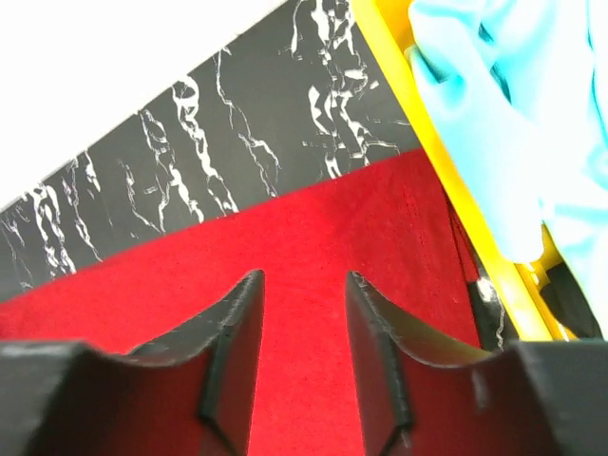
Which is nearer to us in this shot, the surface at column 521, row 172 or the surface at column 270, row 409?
The surface at column 521, row 172.

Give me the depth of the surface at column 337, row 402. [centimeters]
About 28.0 cm.

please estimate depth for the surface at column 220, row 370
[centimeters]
About 7.6 cm.

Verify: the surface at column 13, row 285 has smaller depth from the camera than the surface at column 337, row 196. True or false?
False.

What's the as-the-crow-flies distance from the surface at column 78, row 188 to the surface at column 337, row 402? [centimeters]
About 32.3 cm.

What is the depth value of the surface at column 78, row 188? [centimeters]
About 37.4 cm.

